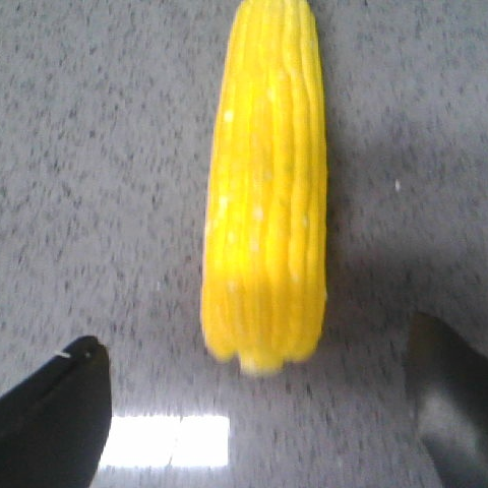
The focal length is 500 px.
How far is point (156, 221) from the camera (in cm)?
23.9
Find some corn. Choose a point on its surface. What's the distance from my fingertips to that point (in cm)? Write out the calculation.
Where the fingertips would meet: pixel (264, 369), depth: about 11.7 cm
Corn: pixel (262, 294), depth: about 18.8 cm
Forward = object depth - fingertip depth = 18.8 - 11.7 = 7.1 cm
Right of the fingertips: about 0.1 cm
Down from the fingertips: about -0.9 cm
Straight-line distance = sqrt(forward^2 + right^2 + down^2) = sqrt(7.1^2 + 0.1^2 + (-0.9)^2) = 7.2 cm
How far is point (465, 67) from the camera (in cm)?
25.3
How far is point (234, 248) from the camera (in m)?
0.192
